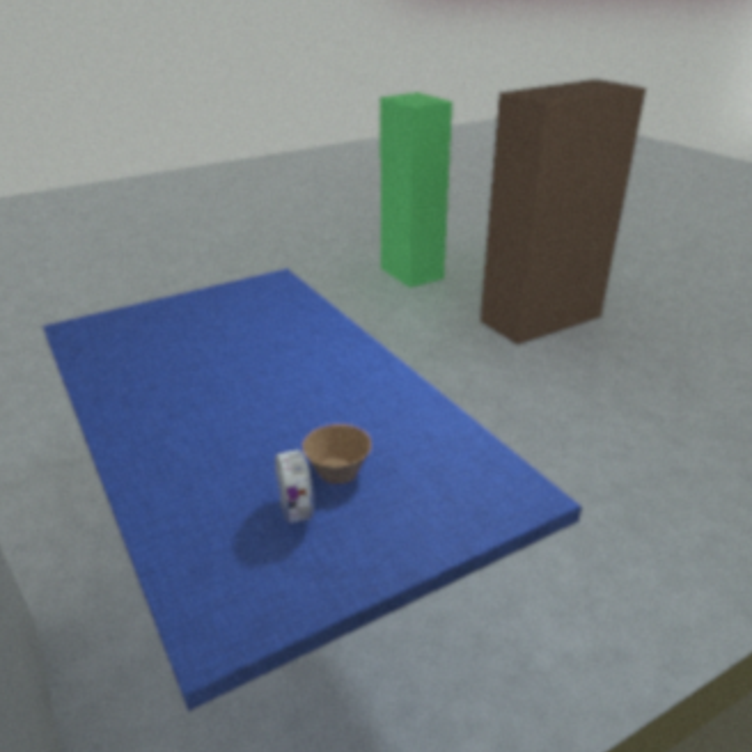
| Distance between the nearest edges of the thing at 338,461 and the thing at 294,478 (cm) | 1.1 |
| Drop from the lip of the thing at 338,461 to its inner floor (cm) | 4.1 |
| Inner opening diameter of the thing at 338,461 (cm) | 8.9 |
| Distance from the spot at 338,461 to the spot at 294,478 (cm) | 14.3 |
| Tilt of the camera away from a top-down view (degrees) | 58 |
